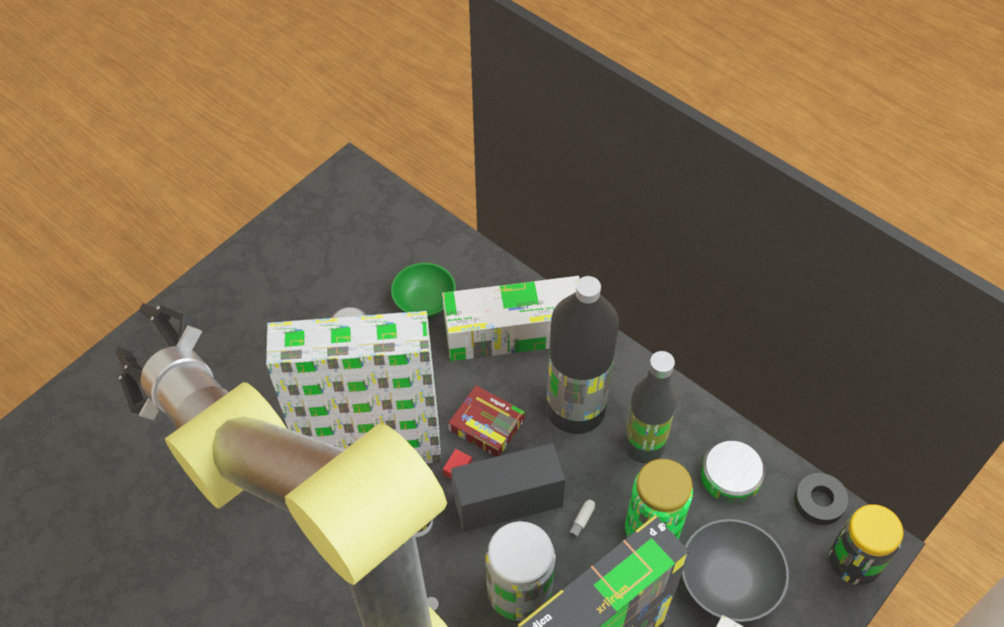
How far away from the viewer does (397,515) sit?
3.025 feet

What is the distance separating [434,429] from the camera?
1543 mm

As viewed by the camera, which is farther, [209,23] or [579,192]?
[209,23]

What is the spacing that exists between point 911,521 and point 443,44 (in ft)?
6.197

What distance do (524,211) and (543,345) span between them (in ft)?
2.324

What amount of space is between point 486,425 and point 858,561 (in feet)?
1.744

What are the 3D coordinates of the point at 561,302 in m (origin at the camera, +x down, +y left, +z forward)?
(-0.014, -0.077, 1.479)

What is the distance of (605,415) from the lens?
166.9 centimetres

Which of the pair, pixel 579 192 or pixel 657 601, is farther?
pixel 579 192

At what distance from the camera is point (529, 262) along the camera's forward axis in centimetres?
251.4

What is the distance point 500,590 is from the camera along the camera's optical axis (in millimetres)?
1424

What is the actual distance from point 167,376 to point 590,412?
0.599 meters

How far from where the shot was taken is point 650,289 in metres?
2.244

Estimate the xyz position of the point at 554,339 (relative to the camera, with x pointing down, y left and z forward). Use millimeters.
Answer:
(34, -68, 1487)

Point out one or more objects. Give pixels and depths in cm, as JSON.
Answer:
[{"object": "jar", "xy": [660, 496], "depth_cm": 143.1}, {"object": "plug", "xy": [582, 518], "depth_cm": 156.4}]

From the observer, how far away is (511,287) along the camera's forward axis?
170.0 cm

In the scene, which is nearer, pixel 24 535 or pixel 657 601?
pixel 657 601

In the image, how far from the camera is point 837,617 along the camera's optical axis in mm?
1501
